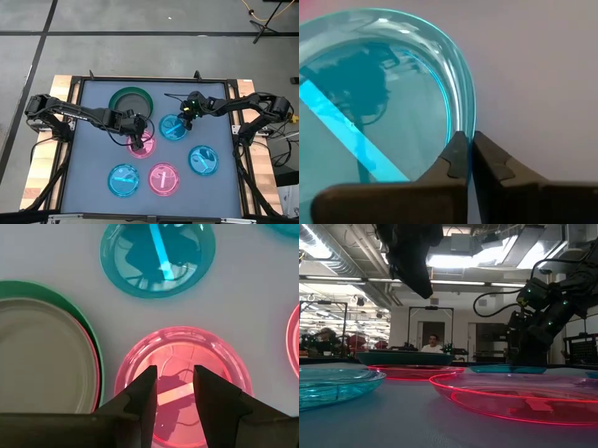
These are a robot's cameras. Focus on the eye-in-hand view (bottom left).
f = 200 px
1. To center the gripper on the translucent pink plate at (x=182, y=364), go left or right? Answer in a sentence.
For the translucent pink plate at (x=182, y=364), it's right.
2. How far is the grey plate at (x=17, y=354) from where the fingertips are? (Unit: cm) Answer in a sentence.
I estimate 20.4 cm.
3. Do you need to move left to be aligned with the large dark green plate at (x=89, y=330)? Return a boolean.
true
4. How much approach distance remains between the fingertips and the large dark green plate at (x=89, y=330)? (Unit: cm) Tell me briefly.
About 12.1 cm along the axis.
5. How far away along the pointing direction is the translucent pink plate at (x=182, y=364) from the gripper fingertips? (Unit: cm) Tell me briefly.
Estimated 10.8 cm.
